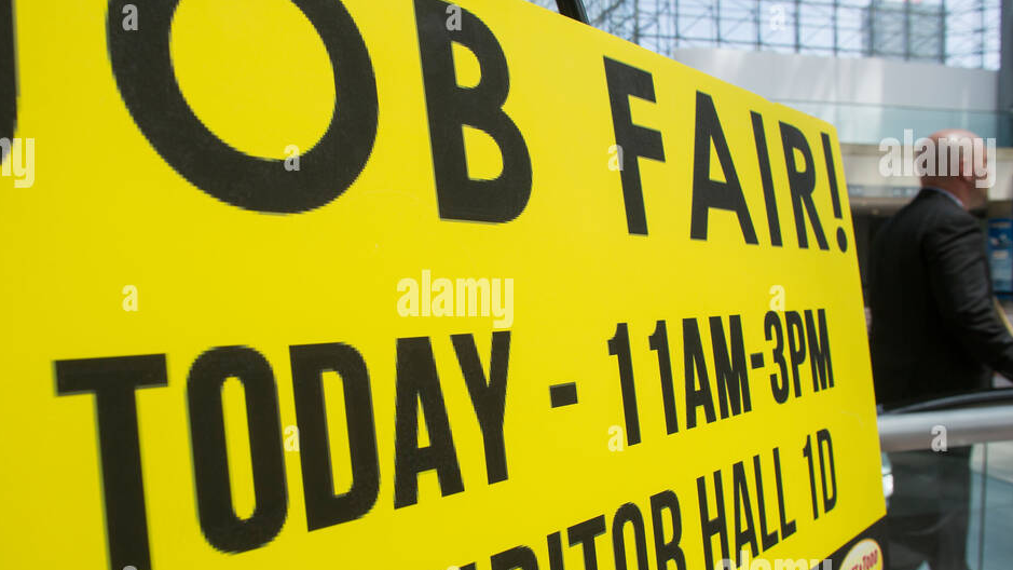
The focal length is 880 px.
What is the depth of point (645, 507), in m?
1.322
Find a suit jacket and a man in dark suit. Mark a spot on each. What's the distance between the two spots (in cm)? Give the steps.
Suit jacket: at (936, 307), depth ≈ 298.7 cm
Man in dark suit: at (941, 356), depth ≈ 302.6 cm
Offset in the image plane ≈ 17.5 cm
Depth offset = 302.6 - 298.7 = 3.9 cm
Straight-line distance = sqrt(offset in the image plane^2 + depth offset^2) = sqrt(17.5^2 + 3.9^2) = 17.9 cm
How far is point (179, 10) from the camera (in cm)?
101.9
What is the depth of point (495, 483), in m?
1.173
